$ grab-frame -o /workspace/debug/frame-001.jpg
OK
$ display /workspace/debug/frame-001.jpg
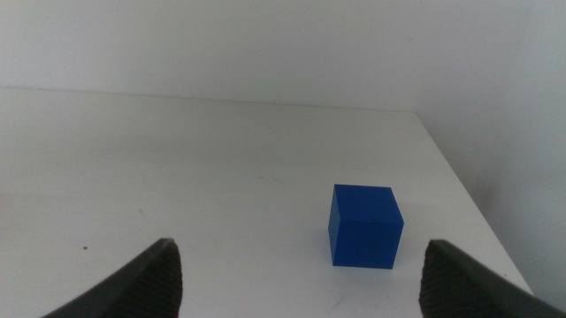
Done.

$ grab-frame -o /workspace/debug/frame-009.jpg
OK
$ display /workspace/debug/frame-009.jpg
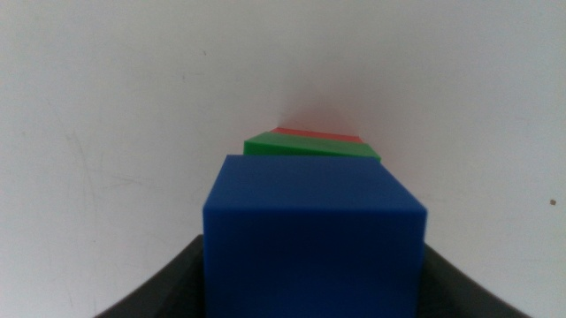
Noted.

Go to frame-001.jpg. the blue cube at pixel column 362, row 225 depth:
12 inches
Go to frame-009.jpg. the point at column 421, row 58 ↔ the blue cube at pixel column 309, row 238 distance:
7 inches
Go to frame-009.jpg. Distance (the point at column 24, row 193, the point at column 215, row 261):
9 inches
